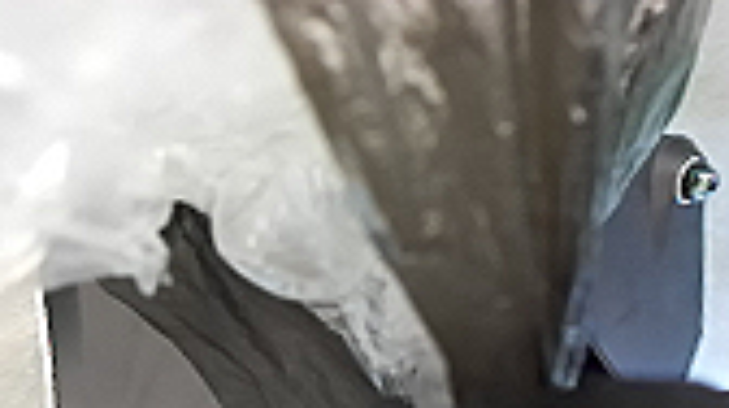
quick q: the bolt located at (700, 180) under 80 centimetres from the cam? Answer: yes
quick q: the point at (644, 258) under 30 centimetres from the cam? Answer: no
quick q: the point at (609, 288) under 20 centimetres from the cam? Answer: no
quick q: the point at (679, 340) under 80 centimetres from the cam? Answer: yes
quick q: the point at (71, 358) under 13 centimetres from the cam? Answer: no
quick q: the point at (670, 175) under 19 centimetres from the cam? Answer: no
